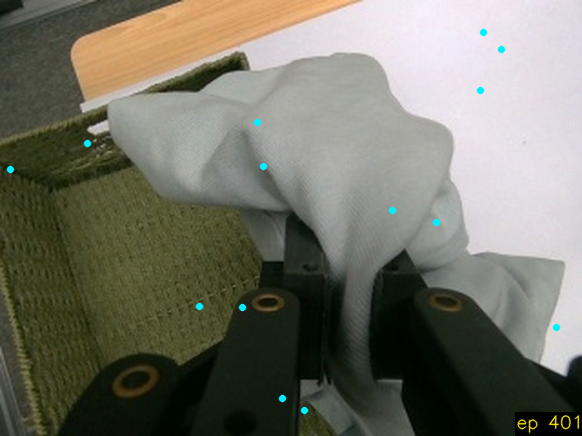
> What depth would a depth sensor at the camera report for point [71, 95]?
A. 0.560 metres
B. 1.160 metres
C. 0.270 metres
B
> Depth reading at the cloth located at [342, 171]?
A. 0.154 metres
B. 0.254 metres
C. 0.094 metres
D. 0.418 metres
C
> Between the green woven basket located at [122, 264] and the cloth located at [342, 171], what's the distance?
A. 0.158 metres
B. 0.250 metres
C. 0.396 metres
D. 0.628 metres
C
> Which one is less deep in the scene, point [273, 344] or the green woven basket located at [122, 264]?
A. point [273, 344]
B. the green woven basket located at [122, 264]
A
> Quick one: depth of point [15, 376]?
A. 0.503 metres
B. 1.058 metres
B
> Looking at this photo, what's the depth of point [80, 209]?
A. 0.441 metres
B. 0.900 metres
A
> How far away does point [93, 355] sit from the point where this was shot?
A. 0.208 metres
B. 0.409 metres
B
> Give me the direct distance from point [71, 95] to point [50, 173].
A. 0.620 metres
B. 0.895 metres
B
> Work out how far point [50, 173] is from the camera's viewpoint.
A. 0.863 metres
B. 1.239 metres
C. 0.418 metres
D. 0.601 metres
C
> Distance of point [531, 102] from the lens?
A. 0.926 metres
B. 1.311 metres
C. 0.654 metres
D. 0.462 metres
D
